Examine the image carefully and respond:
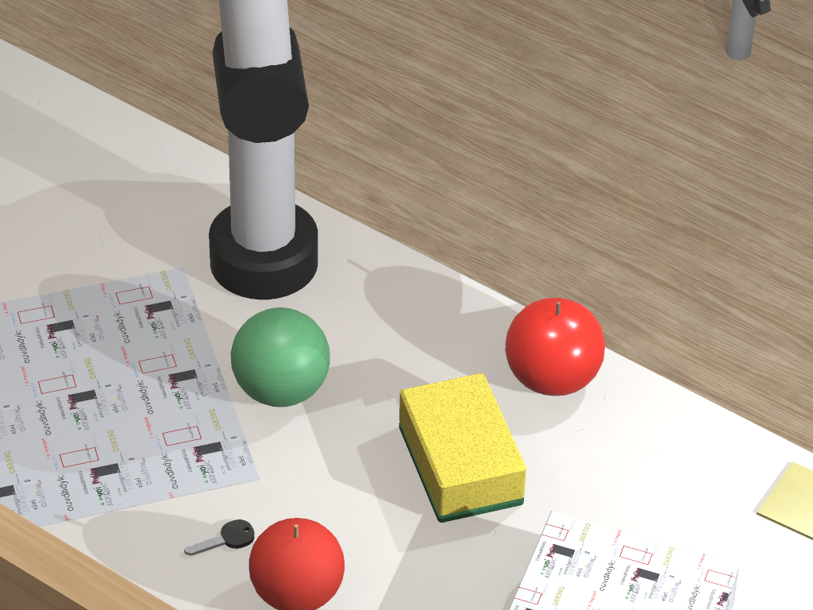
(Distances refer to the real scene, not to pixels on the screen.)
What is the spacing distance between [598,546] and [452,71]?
1.477 m

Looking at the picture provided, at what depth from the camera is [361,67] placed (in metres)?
3.163

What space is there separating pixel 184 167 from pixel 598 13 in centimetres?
126.8

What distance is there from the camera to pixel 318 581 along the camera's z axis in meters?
1.724

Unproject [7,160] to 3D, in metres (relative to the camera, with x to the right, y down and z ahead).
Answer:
(-0.294, -0.106, 2.057)

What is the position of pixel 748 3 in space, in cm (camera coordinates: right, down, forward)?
(22.8, -20.1, 186.5)

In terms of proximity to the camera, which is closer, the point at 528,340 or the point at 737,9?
the point at 528,340

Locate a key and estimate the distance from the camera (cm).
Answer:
(227, 538), 179.6 cm

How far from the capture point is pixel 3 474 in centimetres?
183.6

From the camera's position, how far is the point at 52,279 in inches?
77.49

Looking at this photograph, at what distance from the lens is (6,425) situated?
1.867 meters

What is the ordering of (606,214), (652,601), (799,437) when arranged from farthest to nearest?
(606,214)
(799,437)
(652,601)

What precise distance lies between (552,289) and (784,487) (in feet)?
3.559

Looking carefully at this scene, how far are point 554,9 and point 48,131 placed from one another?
1.262m

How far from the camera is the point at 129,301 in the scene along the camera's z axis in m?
1.954

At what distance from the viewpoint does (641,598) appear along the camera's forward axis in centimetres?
171.6

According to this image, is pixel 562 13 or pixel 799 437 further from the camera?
pixel 562 13

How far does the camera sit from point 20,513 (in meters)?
1.812

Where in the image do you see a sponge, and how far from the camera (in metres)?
[461,447], 1.811 metres
